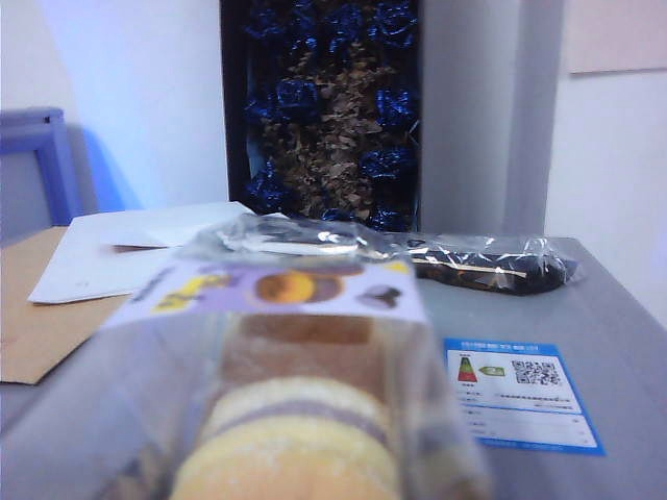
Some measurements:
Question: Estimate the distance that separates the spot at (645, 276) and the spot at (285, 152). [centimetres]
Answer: 38.5cm

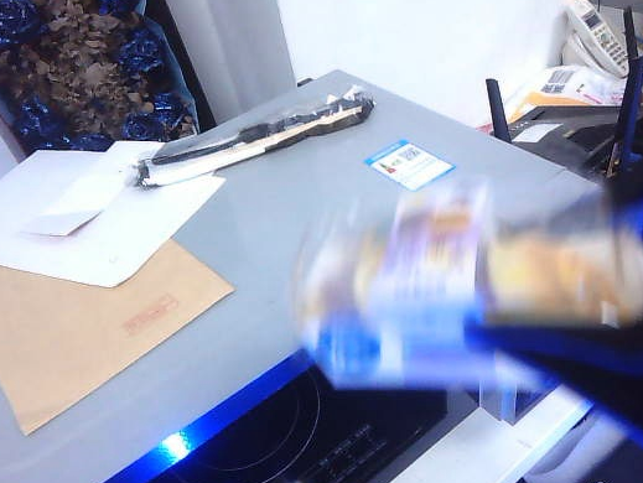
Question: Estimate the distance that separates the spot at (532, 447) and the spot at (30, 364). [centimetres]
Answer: 43.7cm

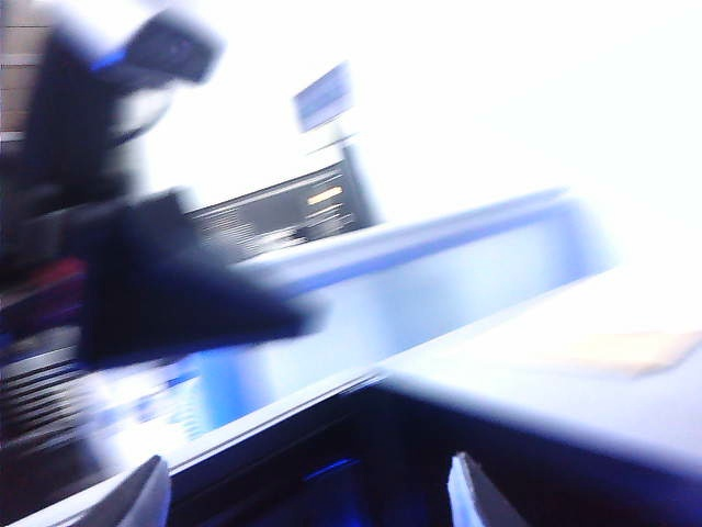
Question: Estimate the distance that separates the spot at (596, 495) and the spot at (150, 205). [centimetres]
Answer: 22.4cm

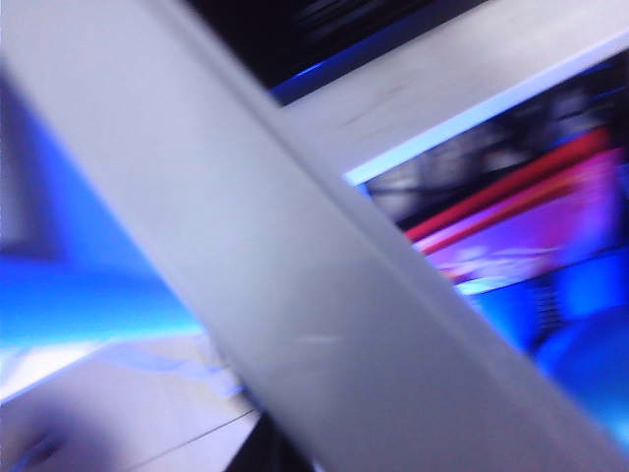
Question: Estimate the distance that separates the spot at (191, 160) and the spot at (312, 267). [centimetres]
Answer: 3.0cm

